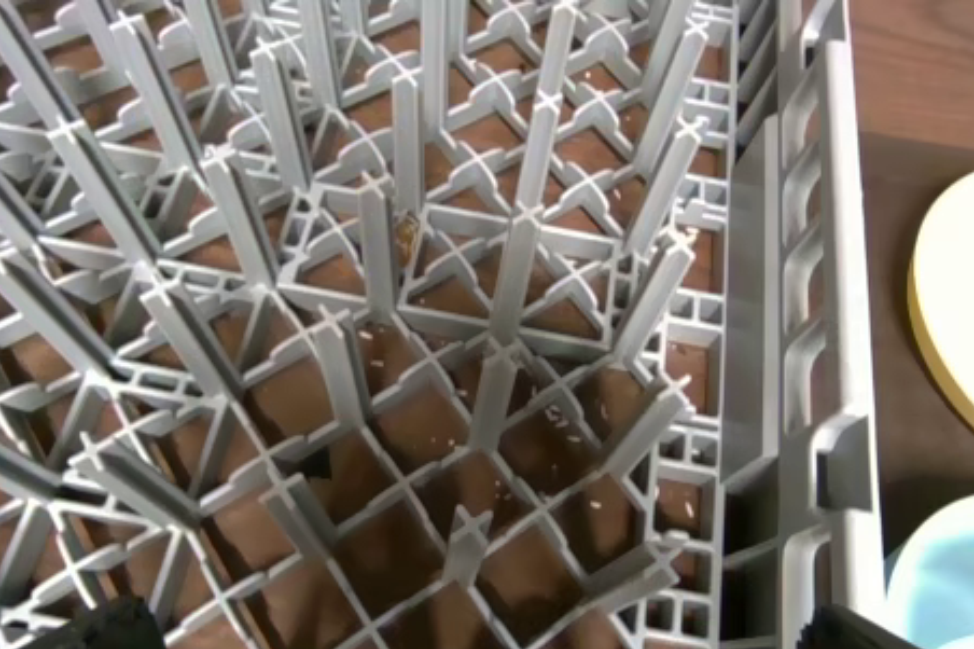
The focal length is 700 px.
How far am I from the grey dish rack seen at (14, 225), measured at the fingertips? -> roughly 295 mm
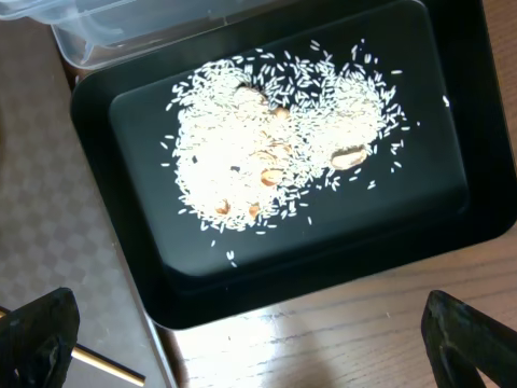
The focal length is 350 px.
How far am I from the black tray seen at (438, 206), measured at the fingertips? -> roughly 237 mm
